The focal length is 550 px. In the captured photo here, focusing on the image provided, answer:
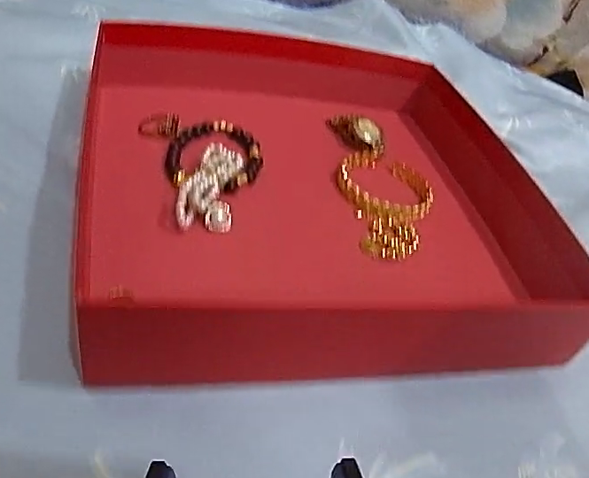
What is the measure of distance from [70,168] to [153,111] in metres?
0.078

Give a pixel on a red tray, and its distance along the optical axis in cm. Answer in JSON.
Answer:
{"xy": [340, 343], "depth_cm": 19.2}

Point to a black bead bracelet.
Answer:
[252, 162]

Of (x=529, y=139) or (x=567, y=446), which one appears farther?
(x=529, y=139)

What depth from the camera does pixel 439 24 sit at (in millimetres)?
492

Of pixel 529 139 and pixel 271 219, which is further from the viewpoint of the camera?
pixel 529 139

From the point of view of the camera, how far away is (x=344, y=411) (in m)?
0.203

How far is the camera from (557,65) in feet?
1.818

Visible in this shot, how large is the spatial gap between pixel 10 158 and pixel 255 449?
202 millimetres

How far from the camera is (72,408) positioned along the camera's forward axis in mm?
172

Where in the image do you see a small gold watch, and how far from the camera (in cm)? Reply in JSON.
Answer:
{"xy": [362, 132], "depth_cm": 34.7}

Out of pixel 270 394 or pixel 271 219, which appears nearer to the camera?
pixel 270 394

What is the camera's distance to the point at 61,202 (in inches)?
9.84

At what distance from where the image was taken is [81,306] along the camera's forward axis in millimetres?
150

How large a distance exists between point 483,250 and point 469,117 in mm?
97

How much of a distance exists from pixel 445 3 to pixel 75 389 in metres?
0.485

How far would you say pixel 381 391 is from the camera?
0.215 m

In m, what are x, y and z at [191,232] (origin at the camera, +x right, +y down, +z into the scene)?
(-0.048, -0.004, 0.256)

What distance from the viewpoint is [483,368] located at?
0.771 feet

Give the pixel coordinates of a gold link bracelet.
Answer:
[380, 210]

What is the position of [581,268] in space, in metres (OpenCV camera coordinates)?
(0.149, 0.010, 0.256)
